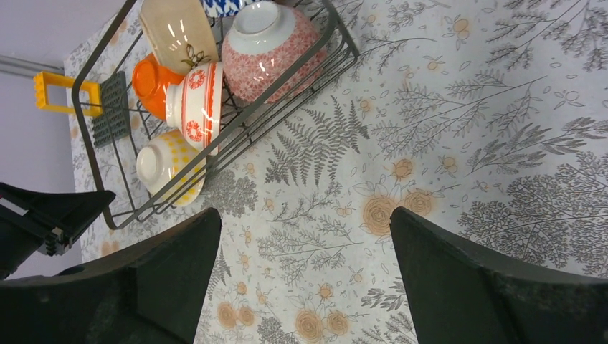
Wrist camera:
pixel column 457, row 20 or pixel column 125, row 277 farther away	pixel column 457, row 20
pixel column 542, row 206 or pixel column 532, row 277 farther away	pixel column 542, row 206
pixel column 259, row 170 or pixel column 500, row 271 farther away	pixel column 259, row 170
line length pixel column 125, row 277 to pixel column 507, row 307 (inches)	3
